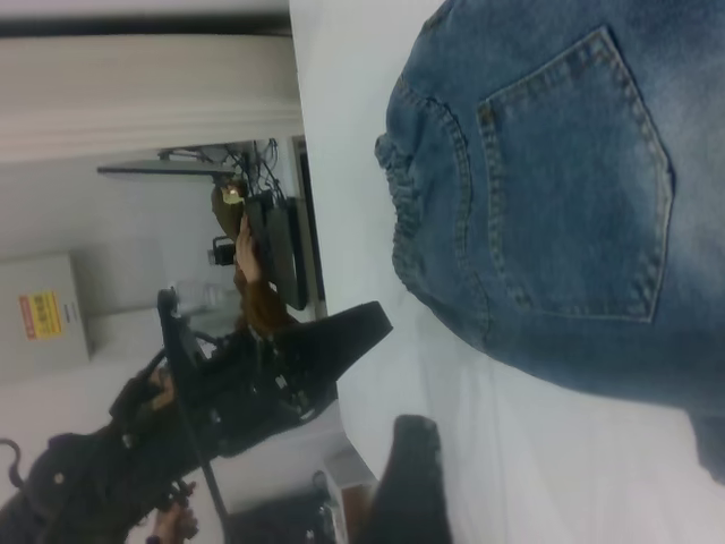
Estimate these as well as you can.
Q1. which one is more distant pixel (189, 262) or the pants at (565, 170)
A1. Pixel (189, 262).

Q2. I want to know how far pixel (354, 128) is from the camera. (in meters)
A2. About 0.73 m.

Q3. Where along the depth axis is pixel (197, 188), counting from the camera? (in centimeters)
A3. About 207 cm.

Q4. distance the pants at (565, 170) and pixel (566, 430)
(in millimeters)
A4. About 178 mm.

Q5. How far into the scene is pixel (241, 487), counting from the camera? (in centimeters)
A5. About 198 cm.

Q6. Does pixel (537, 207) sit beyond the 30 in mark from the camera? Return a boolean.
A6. False

